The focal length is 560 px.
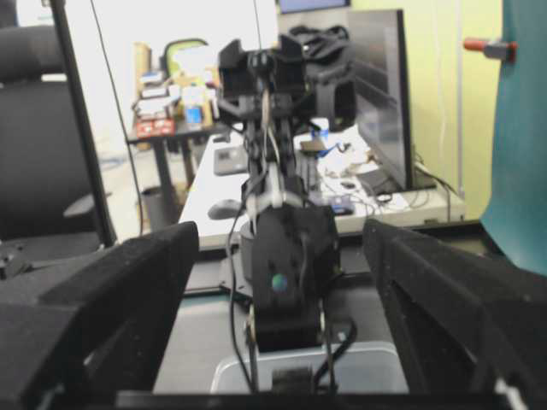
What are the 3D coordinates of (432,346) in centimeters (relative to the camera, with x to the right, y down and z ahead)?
(3.5, 2.9, 12.1)

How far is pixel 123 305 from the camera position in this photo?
10.2cm

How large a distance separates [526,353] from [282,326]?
459mm

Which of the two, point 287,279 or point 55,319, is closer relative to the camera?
point 55,319

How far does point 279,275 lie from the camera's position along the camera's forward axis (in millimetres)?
549

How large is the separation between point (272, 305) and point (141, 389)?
1.371 feet

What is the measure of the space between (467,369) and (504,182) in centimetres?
76.9

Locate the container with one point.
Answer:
(224, 366)

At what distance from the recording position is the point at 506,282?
0.094 meters

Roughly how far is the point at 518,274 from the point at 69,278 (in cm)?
8.0

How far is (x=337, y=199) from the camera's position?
1.233 metres

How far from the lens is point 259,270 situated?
555mm

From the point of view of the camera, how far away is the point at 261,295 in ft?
1.758

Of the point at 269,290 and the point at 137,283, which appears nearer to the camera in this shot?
the point at 137,283

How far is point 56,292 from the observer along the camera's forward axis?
9.2 cm

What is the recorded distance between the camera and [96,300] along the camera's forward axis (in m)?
0.090

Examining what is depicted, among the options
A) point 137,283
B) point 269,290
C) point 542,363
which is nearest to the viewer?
point 542,363

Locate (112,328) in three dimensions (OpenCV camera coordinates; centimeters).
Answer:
(-2.8, 2.0, 9.8)
